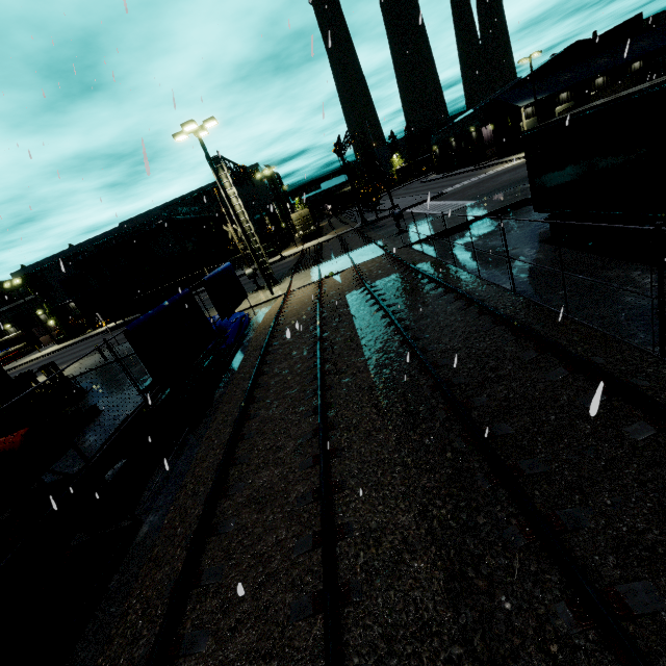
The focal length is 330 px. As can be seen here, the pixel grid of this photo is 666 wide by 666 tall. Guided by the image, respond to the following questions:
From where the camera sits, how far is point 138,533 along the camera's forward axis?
6.16m

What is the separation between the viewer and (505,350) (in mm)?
6727

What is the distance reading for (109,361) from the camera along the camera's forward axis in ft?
71.1

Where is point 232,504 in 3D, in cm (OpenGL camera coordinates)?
(-171, -292, -568)

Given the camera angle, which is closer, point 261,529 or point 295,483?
point 261,529

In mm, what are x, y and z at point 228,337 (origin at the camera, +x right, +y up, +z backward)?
(-5030, -225, -16016)

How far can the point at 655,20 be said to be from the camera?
51.5 metres

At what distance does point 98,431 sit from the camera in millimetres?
11609

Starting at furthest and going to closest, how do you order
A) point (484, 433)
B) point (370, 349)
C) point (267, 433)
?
point (370, 349)
point (267, 433)
point (484, 433)

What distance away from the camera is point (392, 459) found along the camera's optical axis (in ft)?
17.7

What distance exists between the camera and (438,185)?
171ft

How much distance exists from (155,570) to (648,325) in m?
9.32

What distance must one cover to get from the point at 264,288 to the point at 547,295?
19358 millimetres

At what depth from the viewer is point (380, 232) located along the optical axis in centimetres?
3011

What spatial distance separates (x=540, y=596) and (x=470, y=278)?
9522 mm

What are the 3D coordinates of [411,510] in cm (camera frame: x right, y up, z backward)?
(105, -238, -447)

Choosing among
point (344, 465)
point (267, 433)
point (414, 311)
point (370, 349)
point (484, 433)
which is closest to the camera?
point (484, 433)

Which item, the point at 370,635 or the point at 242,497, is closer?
the point at 370,635

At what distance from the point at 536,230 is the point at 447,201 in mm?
19366

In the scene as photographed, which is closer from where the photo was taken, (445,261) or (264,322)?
(445,261)

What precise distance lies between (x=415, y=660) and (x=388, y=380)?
4855 mm

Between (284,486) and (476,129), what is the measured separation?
64.9 meters

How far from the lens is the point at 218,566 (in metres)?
4.66
